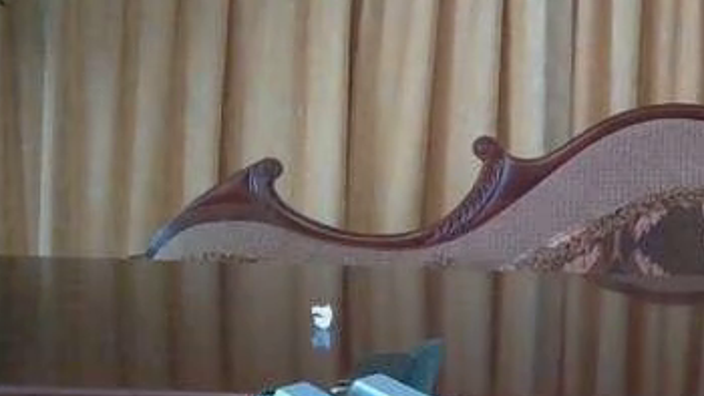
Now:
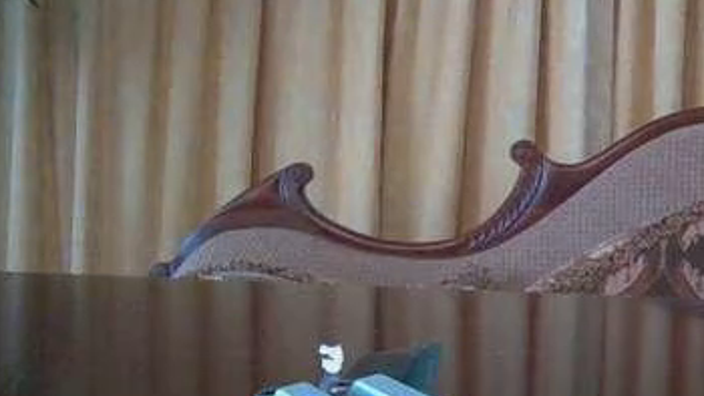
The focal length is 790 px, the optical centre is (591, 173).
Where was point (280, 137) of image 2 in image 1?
[247, 134]
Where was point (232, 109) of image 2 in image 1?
[199, 106]
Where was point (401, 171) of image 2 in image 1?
[366, 167]
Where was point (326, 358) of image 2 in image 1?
[317, 317]
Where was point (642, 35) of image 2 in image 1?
[600, 35]
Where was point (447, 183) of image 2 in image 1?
[412, 178]
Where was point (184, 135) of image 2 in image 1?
[151, 132]
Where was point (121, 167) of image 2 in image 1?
[88, 163]
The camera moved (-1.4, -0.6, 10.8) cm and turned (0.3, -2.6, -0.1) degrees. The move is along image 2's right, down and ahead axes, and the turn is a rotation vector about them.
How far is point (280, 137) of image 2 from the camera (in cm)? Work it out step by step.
In image 1: (247, 134)
Lens distortion: small
Corrected for the turn = (247, 134) rotated by (-0.3, 2.6, 0.1) degrees = (289, 138)
Disparity in x = 289 - 280 = 9 px, too small to triangulate
Depth ≈ 246.9 cm
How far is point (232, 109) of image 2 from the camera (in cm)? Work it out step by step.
In image 1: (199, 106)
Lens distortion: small
Corrected for the turn = (199, 106) rotated by (-0.3, 2.6, 0.1) degrees = (243, 111)
Disparity in x = 243 - 232 = 11 px
Pixels from centre = 243 - 591 = -348 px
Depth = (focal length · move right - pixels from centre · move ahead) / disparity = (790 · (-1.4) - (-348) · 10.8) / 11 = (-1106 - (-3758.4)) / 11 = 2652.4 / 11 = 241.1 cm
